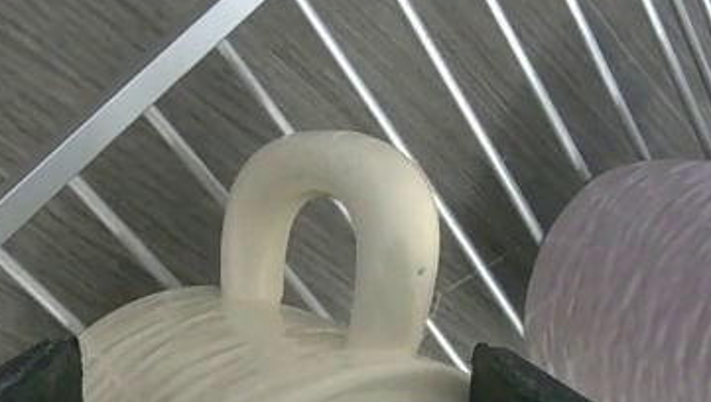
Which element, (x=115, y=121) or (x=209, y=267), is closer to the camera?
(x=115, y=121)

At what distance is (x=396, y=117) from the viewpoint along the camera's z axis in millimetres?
288

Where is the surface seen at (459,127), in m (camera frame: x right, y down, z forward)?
(0.036, -0.025, 0.303)

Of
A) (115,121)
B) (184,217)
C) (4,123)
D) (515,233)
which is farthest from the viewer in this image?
(515,233)

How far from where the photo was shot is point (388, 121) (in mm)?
286

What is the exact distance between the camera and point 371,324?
0.146 meters

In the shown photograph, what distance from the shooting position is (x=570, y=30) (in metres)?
0.324

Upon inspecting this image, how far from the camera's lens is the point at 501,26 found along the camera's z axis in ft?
1.003

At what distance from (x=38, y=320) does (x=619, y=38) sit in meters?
0.237

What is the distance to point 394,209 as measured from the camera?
149mm

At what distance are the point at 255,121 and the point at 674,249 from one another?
0.124 m

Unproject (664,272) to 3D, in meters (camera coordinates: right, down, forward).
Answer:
(0.081, 0.019, 0.230)

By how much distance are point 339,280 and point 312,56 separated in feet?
0.242

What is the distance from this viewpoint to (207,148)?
0.830 ft

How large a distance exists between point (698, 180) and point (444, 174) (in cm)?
8.4

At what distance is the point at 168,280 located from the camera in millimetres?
253

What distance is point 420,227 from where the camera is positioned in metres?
0.148

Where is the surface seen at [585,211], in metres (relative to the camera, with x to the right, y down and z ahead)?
(0.070, 0.004, 0.267)

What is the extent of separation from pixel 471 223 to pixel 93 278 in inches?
5.45

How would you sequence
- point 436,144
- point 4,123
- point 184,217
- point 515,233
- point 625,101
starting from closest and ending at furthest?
point 4,123 < point 184,217 < point 436,144 < point 515,233 < point 625,101

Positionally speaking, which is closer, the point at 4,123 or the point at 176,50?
the point at 176,50

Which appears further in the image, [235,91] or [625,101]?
[625,101]

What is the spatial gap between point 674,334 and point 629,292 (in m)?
0.020
